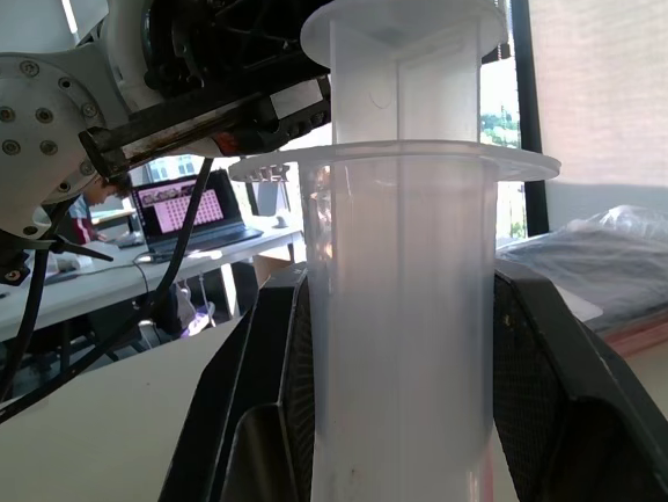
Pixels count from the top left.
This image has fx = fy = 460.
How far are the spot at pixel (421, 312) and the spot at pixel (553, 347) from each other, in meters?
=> about 0.021 meters
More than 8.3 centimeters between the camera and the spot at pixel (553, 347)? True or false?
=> false
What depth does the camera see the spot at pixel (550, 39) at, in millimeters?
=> about 870 millimeters
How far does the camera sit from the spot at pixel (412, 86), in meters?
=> about 0.083 meters
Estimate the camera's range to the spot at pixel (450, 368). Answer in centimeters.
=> about 7.8 centimeters
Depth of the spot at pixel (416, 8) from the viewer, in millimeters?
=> about 78 millimeters
